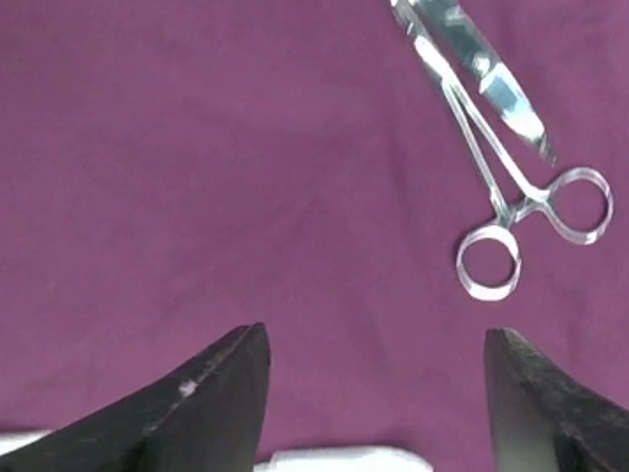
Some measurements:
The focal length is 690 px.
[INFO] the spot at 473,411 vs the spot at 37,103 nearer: the spot at 473,411
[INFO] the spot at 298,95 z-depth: 23.8 centimetres
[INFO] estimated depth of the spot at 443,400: 27.5 centimetres
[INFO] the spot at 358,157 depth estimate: 24.5 centimetres
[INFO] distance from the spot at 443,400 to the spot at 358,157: 10.6 centimetres
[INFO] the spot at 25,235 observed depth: 25.1 centimetres
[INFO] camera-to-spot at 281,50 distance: 23.3 centimetres
